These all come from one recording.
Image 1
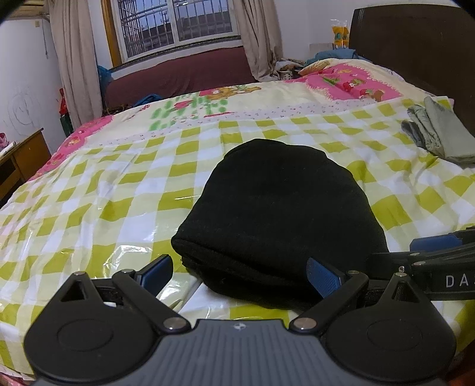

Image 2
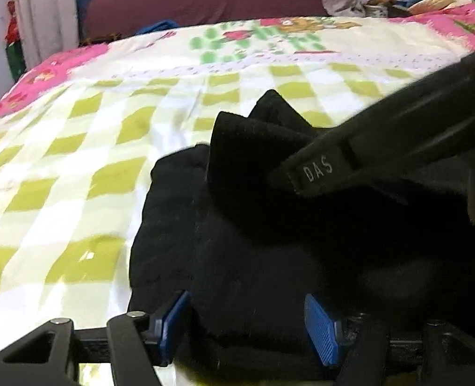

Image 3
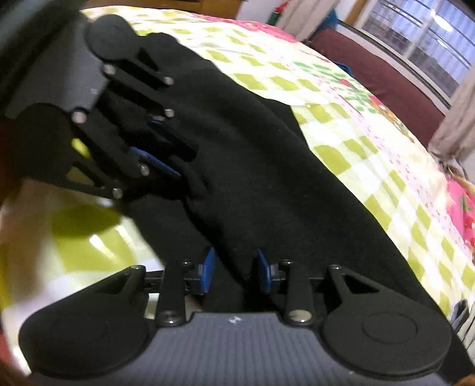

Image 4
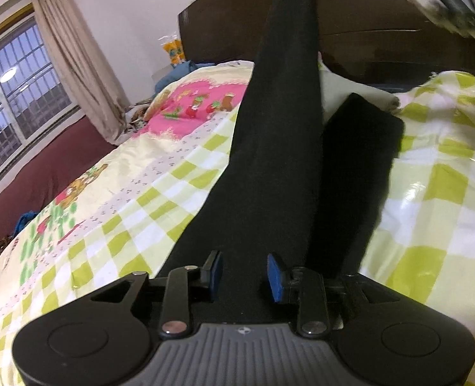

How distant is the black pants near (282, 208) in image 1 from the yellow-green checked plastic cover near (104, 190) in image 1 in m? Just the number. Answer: 0.326
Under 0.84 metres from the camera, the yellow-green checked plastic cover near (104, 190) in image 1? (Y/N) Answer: Y
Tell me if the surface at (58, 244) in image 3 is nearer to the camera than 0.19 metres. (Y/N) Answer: Y
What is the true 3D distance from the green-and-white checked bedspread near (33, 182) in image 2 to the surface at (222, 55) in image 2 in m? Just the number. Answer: 0.512
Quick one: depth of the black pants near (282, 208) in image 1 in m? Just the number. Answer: 0.220
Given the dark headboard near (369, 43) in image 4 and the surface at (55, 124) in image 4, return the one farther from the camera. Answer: surface at (55, 124) in image 4
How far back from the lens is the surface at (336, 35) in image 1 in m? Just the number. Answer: 1.220
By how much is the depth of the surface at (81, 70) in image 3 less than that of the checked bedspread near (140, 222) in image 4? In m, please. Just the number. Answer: 0.340
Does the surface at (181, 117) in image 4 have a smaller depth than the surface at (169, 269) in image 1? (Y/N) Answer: N
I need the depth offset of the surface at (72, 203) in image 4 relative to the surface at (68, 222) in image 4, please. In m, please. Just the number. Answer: 0.128
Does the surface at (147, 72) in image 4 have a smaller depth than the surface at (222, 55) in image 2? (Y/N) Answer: N
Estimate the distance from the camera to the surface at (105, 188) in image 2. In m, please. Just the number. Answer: 0.310
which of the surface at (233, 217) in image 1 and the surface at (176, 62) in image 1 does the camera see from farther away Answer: surface at (176, 62) in image 1
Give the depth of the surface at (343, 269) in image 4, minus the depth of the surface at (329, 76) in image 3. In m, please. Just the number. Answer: -0.495
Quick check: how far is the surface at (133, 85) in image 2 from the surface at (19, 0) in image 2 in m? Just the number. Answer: 2.013
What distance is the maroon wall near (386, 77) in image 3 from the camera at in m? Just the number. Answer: 1.380
